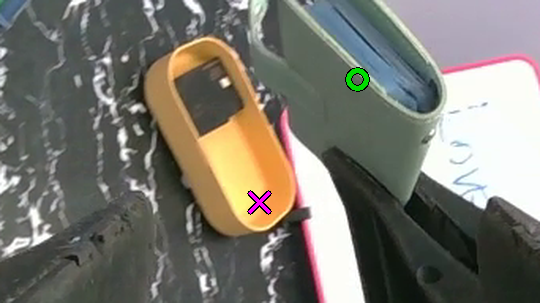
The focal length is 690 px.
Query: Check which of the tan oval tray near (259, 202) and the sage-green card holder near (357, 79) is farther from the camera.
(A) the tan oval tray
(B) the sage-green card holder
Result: (A) the tan oval tray
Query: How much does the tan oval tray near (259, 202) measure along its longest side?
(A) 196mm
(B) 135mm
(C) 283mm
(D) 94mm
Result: (A) 196mm
